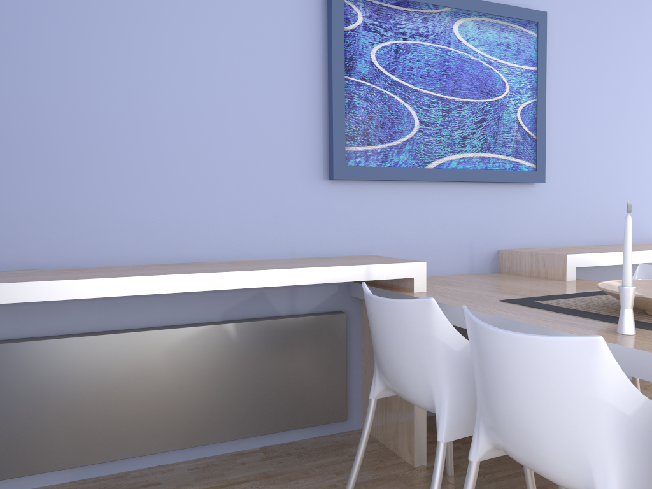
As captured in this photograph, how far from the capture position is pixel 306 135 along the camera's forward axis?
2.55 m

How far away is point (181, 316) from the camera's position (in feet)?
7.74

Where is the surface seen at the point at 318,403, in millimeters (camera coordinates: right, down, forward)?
(-33, 715, 2542)

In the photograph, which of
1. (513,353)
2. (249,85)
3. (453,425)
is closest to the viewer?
(513,353)

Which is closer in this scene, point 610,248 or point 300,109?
point 300,109

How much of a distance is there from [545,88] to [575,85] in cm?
31

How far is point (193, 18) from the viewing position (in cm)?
232

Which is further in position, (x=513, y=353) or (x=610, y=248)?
(x=610, y=248)

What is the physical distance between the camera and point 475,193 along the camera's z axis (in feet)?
9.64

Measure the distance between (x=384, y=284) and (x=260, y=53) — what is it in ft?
3.75

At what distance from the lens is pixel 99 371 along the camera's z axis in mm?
2163

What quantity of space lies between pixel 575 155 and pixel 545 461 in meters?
2.38

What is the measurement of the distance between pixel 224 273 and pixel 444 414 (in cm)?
86

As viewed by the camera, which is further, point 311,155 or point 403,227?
point 403,227

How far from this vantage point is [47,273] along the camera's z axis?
197 cm

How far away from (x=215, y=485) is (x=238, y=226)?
1.04 metres

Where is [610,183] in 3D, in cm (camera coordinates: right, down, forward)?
(168, -36, 333)

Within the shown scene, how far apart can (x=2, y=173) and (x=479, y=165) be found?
2120 millimetres

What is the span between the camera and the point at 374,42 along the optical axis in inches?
102

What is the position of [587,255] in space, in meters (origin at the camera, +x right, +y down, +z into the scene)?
(1.23, 0.05, 2.65)

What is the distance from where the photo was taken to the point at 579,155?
3.22 meters

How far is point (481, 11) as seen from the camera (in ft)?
9.24

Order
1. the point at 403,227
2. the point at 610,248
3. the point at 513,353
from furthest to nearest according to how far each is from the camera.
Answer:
the point at 610,248 > the point at 403,227 > the point at 513,353
